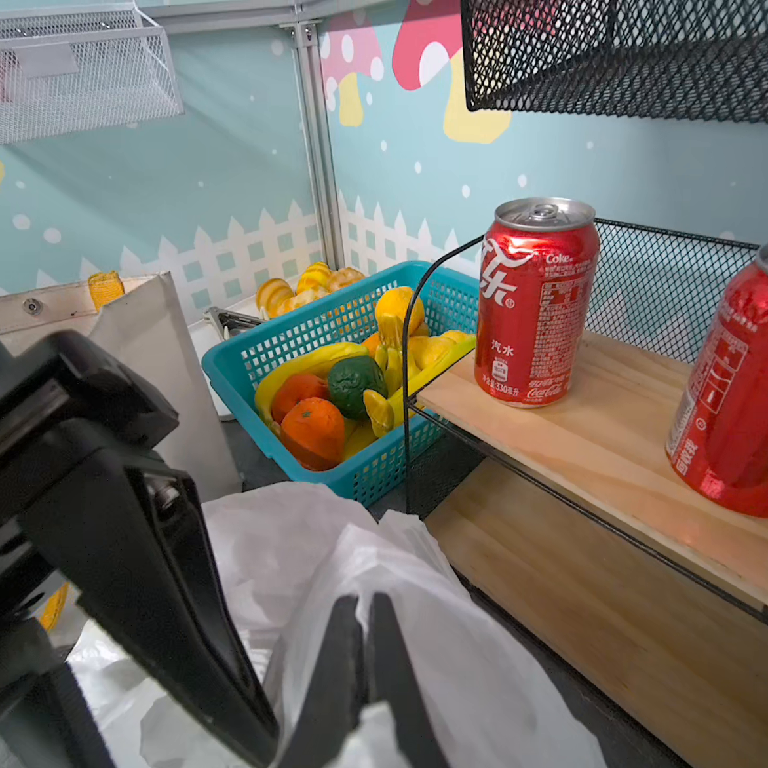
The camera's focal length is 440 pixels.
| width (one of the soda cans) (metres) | 0.062 |
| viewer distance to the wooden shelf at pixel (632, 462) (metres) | 0.255 |
